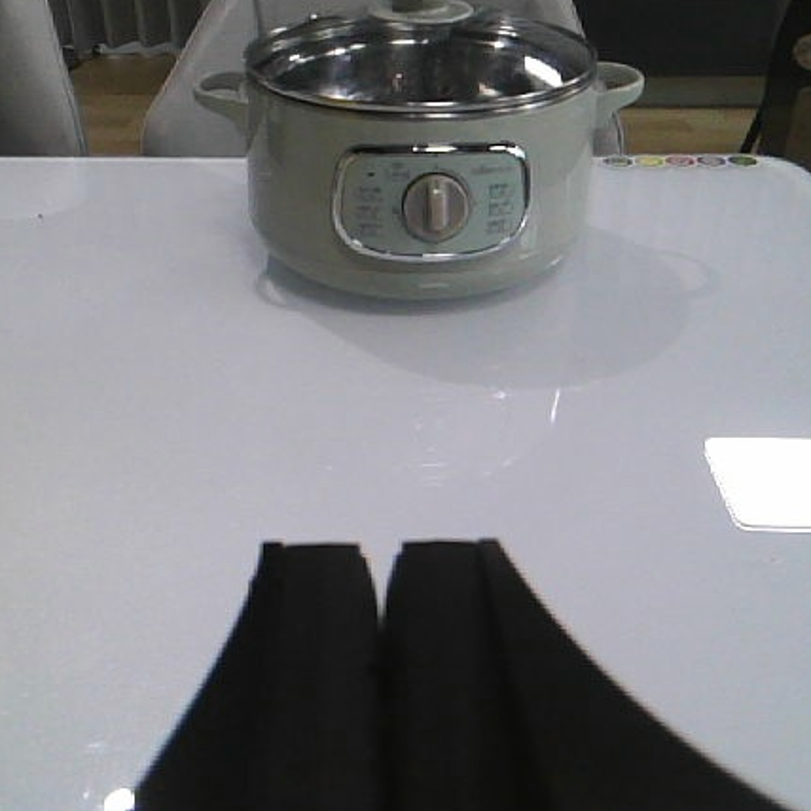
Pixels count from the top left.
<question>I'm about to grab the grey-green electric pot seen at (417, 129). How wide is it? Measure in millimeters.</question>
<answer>256 mm.</answer>
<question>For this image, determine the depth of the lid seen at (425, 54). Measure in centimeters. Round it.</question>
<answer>62 cm.</answer>
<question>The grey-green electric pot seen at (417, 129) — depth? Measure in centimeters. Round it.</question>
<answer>55 cm.</answer>
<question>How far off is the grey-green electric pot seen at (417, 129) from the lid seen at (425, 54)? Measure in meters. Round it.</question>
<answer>0.10 m.</answer>
